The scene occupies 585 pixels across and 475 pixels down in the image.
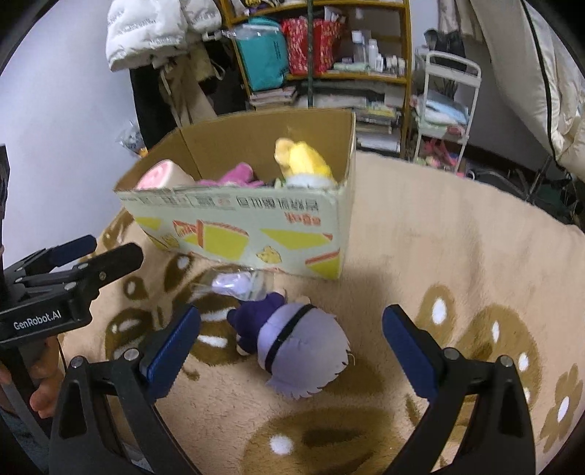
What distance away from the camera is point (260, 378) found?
17.3 centimetres

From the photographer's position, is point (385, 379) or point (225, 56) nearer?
point (385, 379)

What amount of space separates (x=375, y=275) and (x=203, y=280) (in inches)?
7.23

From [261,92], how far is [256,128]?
743mm

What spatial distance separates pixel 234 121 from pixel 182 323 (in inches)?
9.69

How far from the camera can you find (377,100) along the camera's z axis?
0.760 metres

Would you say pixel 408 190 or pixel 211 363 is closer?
pixel 211 363

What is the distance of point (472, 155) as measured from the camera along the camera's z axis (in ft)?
2.845

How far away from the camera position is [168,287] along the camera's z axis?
0.239 meters

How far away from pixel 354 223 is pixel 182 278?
0.694 feet

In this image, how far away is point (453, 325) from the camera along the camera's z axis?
0.166m

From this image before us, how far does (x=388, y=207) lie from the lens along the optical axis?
259mm

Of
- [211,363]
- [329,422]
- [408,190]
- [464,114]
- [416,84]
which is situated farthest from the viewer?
[416,84]

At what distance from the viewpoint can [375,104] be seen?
2.507 ft

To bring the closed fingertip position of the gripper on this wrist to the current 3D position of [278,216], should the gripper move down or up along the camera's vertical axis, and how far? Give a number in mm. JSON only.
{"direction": "up", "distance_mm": 54}

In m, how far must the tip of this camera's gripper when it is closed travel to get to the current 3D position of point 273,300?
0.063

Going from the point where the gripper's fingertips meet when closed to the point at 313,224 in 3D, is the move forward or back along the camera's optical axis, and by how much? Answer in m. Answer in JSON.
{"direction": "forward", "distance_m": 0.022}

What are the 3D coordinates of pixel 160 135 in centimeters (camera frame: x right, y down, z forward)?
(-59.3, -48.4, 80.9)

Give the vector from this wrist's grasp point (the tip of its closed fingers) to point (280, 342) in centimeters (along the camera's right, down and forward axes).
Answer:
(-0.9, 3.4, 2.0)

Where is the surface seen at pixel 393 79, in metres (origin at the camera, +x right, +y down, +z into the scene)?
(0.377, -0.600, 0.605)

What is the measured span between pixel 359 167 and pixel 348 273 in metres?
0.179

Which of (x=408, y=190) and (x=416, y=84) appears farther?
(x=416, y=84)

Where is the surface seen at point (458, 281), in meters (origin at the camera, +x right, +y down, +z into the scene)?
(0.177, 0.041, 0.189)

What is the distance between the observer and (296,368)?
0.465ft

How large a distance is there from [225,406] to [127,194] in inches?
8.87

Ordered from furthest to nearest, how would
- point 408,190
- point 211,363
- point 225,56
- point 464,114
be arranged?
point 225,56, point 464,114, point 408,190, point 211,363

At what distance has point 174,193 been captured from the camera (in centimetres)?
15.8
